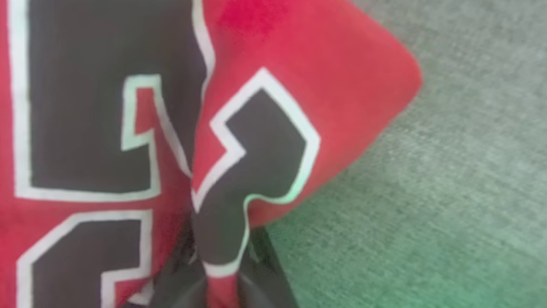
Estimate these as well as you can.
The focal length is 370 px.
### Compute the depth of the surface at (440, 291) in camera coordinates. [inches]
Roughly 3.6 in.

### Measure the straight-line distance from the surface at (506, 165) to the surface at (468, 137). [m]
0.010 m

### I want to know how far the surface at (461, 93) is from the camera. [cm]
Its depth is about 9.0 cm.

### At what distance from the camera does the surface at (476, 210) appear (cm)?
About 9.1 cm.

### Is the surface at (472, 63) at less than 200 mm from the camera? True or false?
True.

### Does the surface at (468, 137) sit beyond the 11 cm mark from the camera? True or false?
False.

